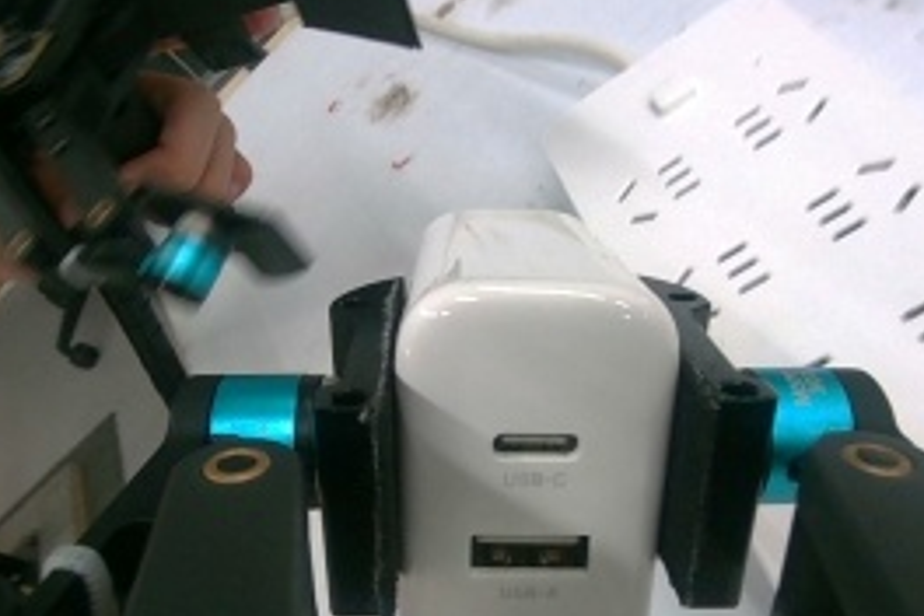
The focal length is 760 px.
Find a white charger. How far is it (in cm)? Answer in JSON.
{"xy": [537, 344], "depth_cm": 8.8}
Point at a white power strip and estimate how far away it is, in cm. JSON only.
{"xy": [768, 183], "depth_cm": 20.5}
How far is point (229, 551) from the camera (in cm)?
6.3
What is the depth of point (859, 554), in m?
0.06
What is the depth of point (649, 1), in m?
0.32
